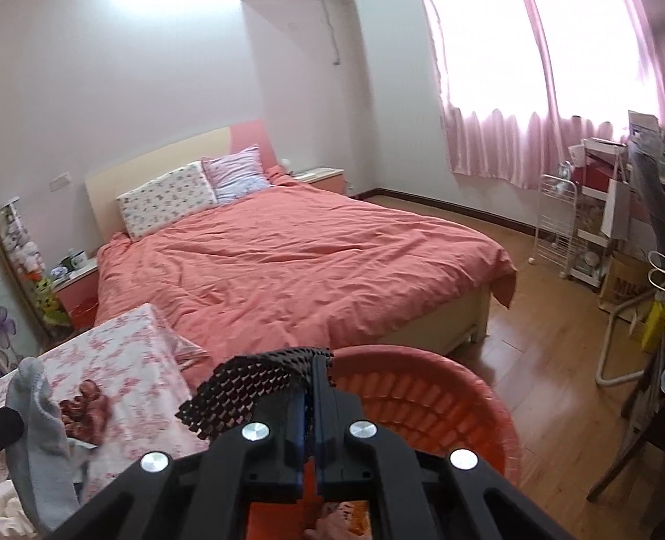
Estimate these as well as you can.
How far does the red basket located at column 441, row 400 sit from point column 221, row 262? Round it. 1.2 metres
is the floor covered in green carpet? no, it's brown wood-look flooring
Of the red basket located at column 441, row 400 and point column 122, row 231, which one is farther from the camera? point column 122, row 231
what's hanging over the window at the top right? pink curtains
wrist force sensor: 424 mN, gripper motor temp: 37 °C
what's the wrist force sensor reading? 424 mN
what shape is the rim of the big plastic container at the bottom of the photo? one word round
